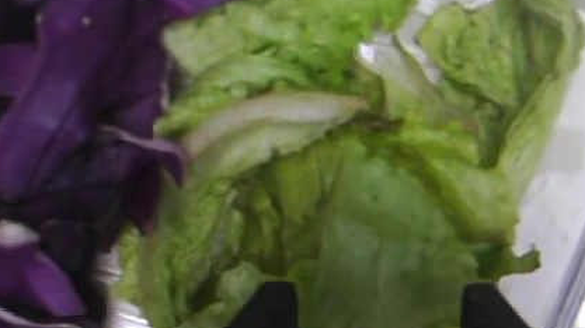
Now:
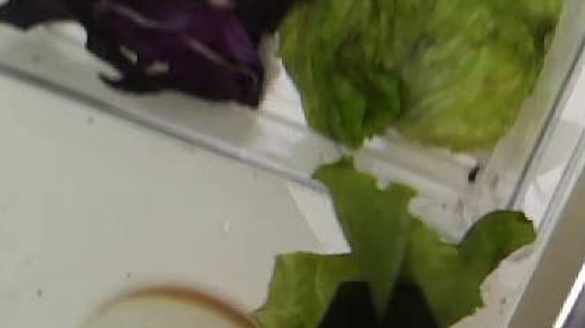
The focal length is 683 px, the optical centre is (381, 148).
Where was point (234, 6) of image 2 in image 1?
[37, 239]
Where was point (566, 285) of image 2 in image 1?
out of view
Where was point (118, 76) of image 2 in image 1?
out of view
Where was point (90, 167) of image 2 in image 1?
out of view
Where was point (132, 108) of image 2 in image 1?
out of view
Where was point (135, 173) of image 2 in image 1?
out of view
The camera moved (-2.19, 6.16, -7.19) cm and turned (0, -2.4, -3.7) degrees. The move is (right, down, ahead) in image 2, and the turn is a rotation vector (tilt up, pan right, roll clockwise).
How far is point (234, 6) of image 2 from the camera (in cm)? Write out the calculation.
In image 1: (37, 239)
Lens distortion: small
With the camera's turn undone = (37, 239) rotated by (0, 2.4, 3.7) degrees = (67, 216)
Parallax in y = 216 - 6 = 210 px
Pixels from centre = 216 - 148 = 68 px
Depth = (focal length * move down - pixels from centre * move ahead) / parallax = (683 * 6.16 - 68 * (-7.19)) / 210 = (4207.28 - (-488.92)) / 210 = 4696.2 / 210 = 22.4 cm
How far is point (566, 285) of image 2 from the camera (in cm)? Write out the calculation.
In image 1: out of view, so can't triangulate
Estimated depth ≈ 24.8 cm
